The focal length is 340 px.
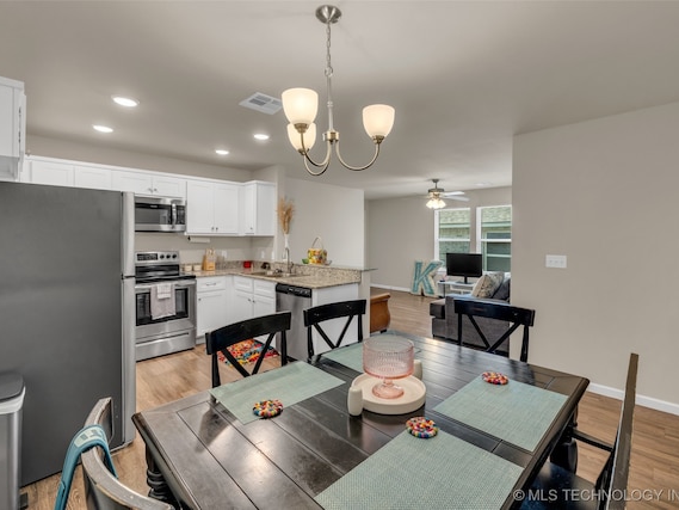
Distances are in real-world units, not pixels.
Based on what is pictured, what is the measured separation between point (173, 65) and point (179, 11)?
1.92ft

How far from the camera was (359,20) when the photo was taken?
5.67 feet

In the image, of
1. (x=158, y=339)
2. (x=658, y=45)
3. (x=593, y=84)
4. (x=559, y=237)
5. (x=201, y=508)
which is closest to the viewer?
(x=201, y=508)

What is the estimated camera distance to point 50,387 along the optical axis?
6.50 feet

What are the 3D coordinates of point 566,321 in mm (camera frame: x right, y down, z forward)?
(2211, 649, 3219)

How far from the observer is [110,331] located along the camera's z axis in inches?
85.4

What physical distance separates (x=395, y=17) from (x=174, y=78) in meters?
1.60

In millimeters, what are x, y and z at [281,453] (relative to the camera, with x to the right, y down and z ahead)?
(-181, 619, 1062)

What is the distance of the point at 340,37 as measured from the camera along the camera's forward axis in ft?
6.16

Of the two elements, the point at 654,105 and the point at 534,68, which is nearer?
the point at 534,68

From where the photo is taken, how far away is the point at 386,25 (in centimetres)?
176

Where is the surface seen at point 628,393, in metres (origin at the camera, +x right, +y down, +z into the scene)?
(0.84, 0.40, 0.96)

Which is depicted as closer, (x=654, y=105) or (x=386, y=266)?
(x=654, y=105)

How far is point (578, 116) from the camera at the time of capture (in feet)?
9.67

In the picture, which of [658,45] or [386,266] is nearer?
[658,45]

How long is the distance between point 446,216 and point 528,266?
479 centimetres

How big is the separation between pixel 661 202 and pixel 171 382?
4.65m

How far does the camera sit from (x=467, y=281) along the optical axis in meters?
7.39

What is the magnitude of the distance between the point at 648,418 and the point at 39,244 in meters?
4.42

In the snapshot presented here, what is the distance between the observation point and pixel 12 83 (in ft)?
5.41

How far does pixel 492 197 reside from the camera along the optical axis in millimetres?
7214

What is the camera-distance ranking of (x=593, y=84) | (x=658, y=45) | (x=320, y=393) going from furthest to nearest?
1. (x=593, y=84)
2. (x=658, y=45)
3. (x=320, y=393)

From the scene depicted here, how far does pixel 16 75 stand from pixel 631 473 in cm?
483
